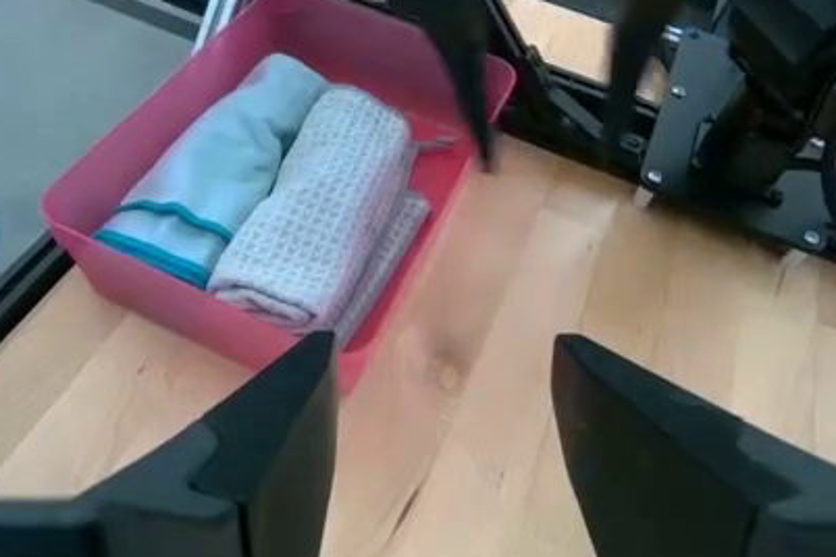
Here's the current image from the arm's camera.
the basket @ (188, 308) lateral offset from the fingertips (centimetres) = left by 10.1
the pale blue-teal towel @ (206, 163) side-to-side offset from the fingertips (centimetres) = left by 10.6
the grey towel @ (325, 202) offset from gripper (L/R) (centimetres) = left by 3.6
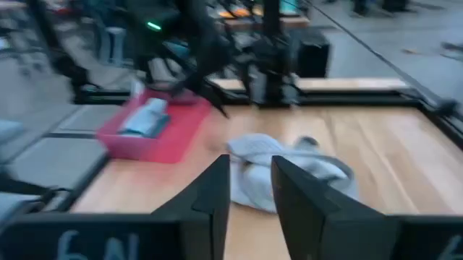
the grey towel @ (260, 185) lateral offset from the fingertips (centimetres) = right by 3.6
